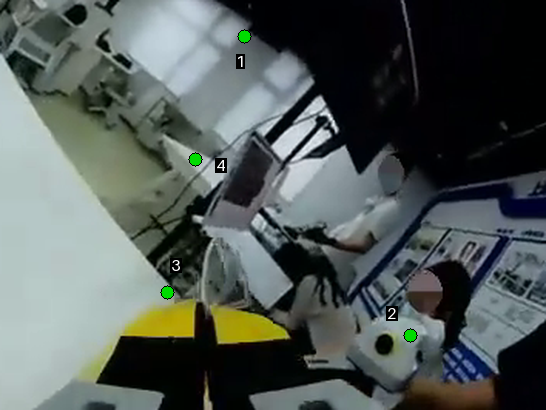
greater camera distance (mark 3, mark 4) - mark 4
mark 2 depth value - 0.29m
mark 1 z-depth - 4.87m
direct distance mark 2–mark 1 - 5.45m
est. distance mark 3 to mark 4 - 1.82m
